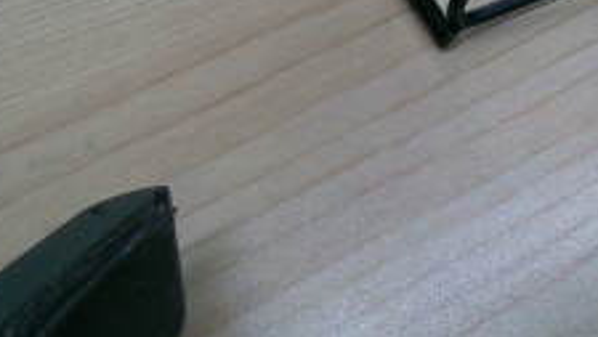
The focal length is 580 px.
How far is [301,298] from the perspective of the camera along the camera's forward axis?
99 mm

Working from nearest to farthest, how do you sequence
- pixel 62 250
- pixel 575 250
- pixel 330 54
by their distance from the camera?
pixel 62 250 → pixel 575 250 → pixel 330 54

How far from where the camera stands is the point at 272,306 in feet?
0.327

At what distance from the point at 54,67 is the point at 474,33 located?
0.292ft

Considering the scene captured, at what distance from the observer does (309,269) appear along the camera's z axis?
0.101 m

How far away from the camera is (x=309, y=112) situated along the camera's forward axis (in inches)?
4.57

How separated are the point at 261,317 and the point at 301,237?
15 millimetres

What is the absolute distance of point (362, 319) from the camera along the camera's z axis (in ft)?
0.314

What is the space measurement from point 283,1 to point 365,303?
7.0 cm

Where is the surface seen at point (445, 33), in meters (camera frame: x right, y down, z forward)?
(0.031, -0.028, 0.117)

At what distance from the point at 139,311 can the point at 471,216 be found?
0.056m

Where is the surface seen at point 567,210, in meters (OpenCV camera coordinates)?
(0.048, 0.008, 0.098)

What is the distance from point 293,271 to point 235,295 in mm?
11

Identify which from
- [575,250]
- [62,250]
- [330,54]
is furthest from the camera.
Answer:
[330,54]

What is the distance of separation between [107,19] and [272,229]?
6.4 centimetres

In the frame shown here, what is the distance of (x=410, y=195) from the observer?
4.11 inches

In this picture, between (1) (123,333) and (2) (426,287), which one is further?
(2) (426,287)

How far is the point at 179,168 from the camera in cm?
11.5

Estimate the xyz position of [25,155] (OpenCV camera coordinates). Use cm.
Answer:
(-5.2, -0.3, 12.2)

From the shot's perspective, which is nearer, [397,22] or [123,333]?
[123,333]

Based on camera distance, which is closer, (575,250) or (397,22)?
(575,250)

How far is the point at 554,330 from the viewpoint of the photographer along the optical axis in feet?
0.292

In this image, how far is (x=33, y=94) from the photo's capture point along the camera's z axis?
5.09 inches
